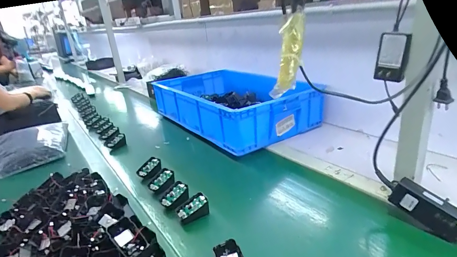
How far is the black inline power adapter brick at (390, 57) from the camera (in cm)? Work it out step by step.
Endpoints: (397, 32), (388, 81)
Physical span: about 8.9 cm
Span in the image = sqrt((397 - 388)^2 + (81 - 32)^2) = 50 px
Focal length: about 280 px
Depth = focal length * physical span / span in the image = 280 * 8.9 / 50 = 49.8 cm
